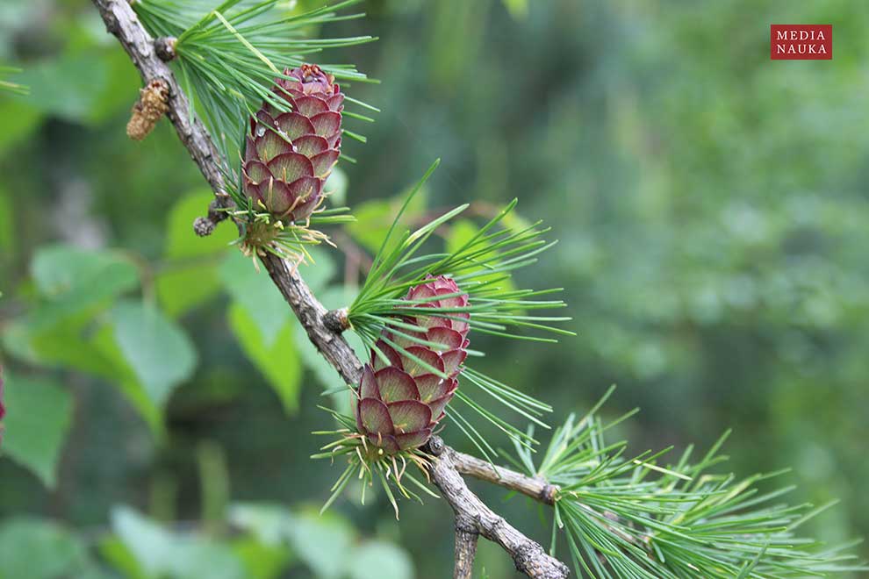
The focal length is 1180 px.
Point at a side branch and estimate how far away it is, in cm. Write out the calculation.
Location: (506, 478)
Endpoints: (453, 459), (555, 496)
Apparent size = √((555 - 453)² + (496 - 459)²) = 109 px
True size ≈ 1.8 cm
Distance = focal length × true size / apparent size = 1180 × 1.8 / 109 = 19.5 cm
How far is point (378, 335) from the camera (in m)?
0.187
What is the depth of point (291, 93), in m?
0.188
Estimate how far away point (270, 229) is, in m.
0.190
